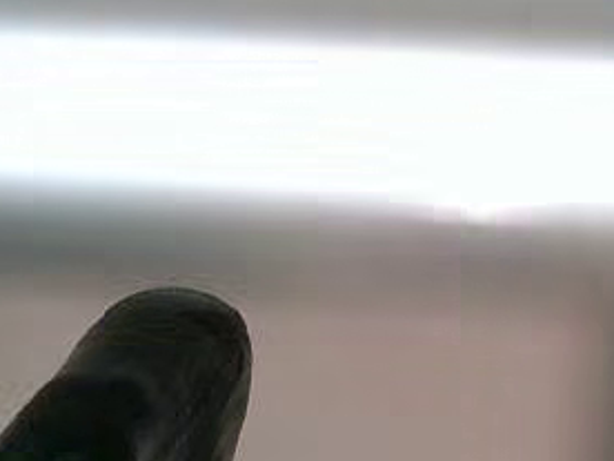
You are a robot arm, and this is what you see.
1. How far is point x=134, y=381 to point x=92, y=450? Answer in millimetres. Digits only.
11
2. How far is point x=119, y=450 to point x=141, y=321? Answer in millimetres. Digits only.
22
3. 50 mm — is point x=119, y=450 closer than that to the camera?
no
4. Need depth of point x=141, y=321 from the camera. Answer in millimetres. Digits only.
89
5. So how far away from us is point x=134, y=381 in this picture? Answer in millimetres. Digits only.
77
6. I'd like the distance from the camera to point x=92, y=450. Answer in millimetres. Digits only.
67
